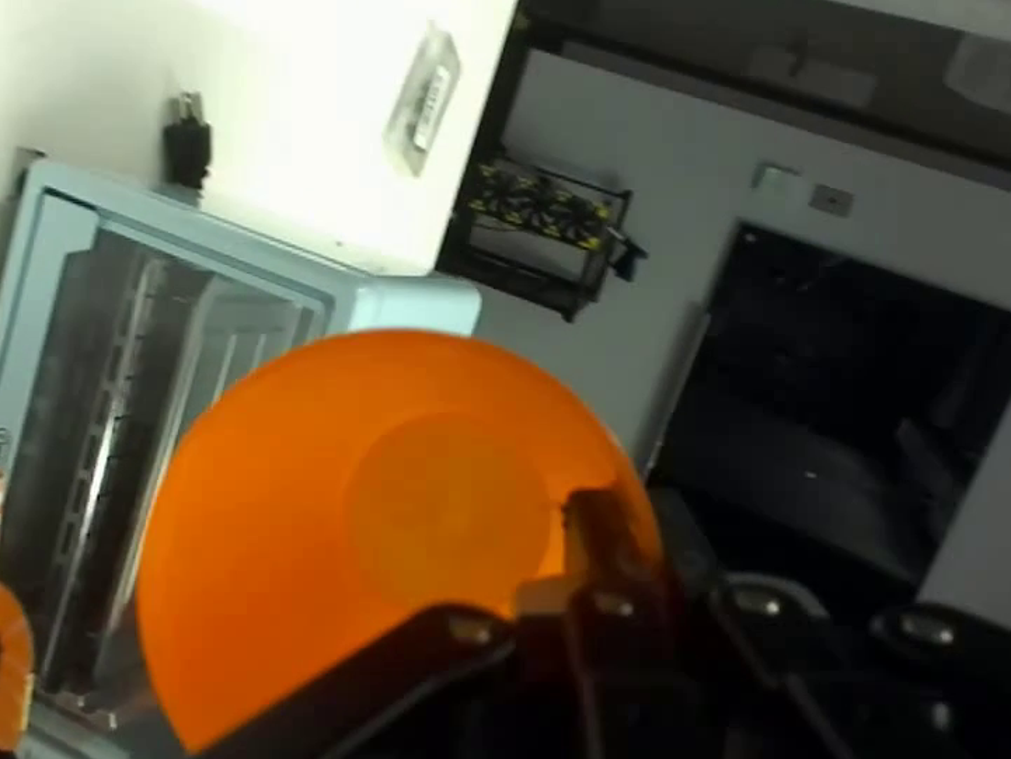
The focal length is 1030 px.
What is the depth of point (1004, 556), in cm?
352.4
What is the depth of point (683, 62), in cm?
406.1
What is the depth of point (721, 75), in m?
4.037
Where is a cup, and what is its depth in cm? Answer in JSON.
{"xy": [316, 508], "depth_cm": 18.2}
